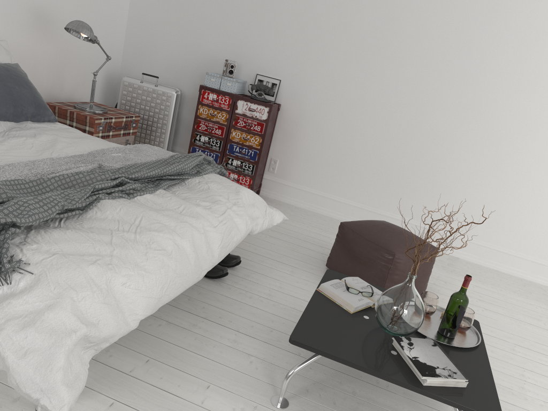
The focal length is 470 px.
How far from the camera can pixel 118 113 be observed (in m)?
4.21

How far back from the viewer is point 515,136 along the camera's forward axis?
13.4 ft

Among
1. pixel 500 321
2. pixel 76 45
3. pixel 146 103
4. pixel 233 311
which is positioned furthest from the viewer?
pixel 146 103

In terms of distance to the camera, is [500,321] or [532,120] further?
[532,120]

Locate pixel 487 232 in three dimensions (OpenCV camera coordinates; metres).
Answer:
(1.95, 0.25, 4.33)

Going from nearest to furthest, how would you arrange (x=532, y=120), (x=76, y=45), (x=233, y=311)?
(x=233, y=311) < (x=532, y=120) < (x=76, y=45)

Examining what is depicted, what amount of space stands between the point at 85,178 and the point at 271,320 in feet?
3.93

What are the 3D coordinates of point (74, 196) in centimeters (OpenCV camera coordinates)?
(-85, -4, 202)

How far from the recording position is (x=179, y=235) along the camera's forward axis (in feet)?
6.92

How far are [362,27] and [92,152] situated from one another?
2733 millimetres

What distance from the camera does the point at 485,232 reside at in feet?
14.2

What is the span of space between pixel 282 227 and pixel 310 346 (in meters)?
2.26

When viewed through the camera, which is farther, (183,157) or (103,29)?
(103,29)

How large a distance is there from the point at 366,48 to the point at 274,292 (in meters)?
2.55

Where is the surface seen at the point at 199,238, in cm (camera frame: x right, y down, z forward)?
(-35, 15, 223)

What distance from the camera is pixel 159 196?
244 cm

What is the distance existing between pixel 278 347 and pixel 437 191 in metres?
2.65

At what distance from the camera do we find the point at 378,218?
15.0 feet

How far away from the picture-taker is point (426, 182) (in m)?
4.39

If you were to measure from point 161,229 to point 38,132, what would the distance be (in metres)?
1.36

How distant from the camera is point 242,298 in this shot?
2.72m

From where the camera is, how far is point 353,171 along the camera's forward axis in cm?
457

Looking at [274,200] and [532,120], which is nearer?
[532,120]
